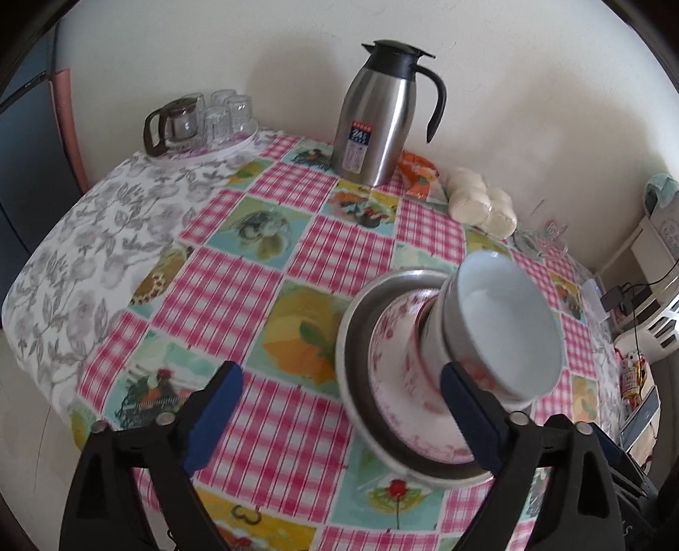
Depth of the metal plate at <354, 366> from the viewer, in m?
About 0.202 meters from the camera.
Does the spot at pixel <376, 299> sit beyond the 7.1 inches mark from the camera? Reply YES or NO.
YES
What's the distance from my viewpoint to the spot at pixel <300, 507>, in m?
The camera is 0.161 meters from the spot at pixel <300, 507>.
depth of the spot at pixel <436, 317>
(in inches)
Its depth is about 6.4 inches.
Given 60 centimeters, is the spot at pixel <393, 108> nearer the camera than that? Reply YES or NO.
YES
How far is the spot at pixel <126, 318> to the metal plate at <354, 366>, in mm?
roughly 268 millimeters
